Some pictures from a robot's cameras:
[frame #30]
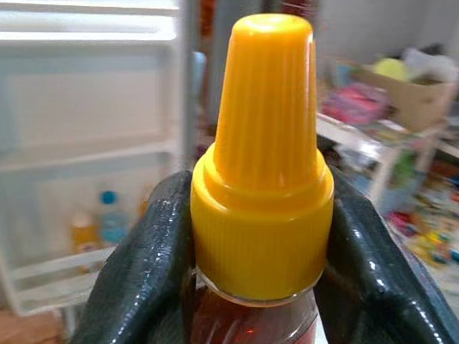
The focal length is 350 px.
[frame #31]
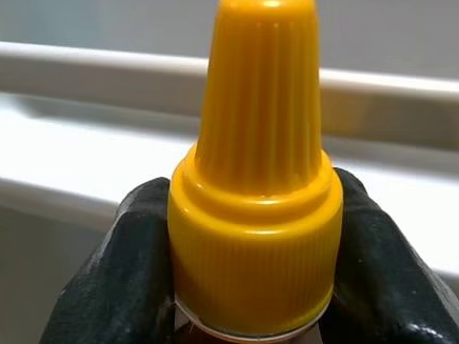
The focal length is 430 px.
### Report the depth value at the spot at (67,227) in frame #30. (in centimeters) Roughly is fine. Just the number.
72

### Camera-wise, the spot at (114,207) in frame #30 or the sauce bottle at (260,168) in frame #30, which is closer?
sauce bottle at (260,168) in frame #30

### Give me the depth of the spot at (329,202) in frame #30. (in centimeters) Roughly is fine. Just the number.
7

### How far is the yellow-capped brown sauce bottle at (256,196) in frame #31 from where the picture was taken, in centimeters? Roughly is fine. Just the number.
6

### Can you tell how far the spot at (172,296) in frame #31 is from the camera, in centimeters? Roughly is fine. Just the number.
7

